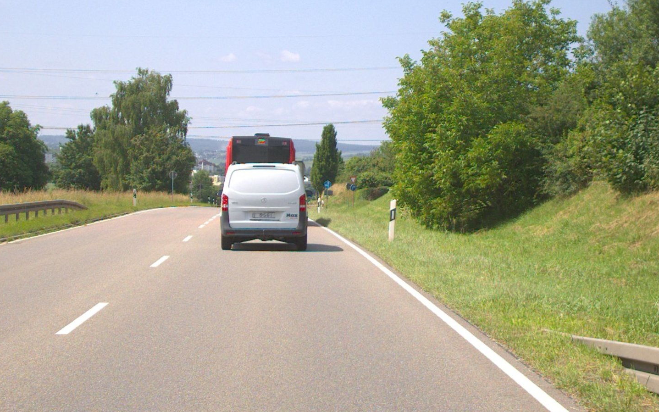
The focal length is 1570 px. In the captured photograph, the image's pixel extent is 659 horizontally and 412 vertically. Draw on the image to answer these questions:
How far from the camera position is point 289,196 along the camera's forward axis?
107 ft

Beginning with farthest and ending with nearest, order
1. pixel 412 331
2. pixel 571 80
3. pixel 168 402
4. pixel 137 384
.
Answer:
1. pixel 571 80
2. pixel 412 331
3. pixel 137 384
4. pixel 168 402

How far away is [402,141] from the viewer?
5226cm

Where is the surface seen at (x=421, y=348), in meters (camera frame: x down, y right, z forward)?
(1.27, 0.82, 14.07)

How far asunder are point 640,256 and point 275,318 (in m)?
14.0

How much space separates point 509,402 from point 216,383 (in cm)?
218

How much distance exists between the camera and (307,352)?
13600mm

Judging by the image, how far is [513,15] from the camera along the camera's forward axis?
5086 cm

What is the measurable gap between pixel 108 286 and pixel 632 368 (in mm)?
11273

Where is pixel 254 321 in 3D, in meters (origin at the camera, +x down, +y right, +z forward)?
(1.20, -0.78, 16.48)

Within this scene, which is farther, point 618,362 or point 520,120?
point 520,120

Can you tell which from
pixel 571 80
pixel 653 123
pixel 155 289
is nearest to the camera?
pixel 155 289

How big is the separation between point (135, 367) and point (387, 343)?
9.55 feet

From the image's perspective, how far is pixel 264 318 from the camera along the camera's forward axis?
670 inches

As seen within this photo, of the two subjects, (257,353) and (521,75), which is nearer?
(257,353)

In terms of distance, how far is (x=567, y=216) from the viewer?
140 feet

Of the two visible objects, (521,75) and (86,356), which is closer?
(86,356)

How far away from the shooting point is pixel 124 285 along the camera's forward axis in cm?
2167

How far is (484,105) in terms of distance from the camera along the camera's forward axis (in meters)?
49.2

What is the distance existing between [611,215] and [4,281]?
19.1 m

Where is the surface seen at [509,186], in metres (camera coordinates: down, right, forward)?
(-0.62, 5.59, 48.86)

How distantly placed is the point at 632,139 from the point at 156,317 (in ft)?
79.7

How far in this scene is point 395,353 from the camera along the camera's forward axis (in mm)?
13672
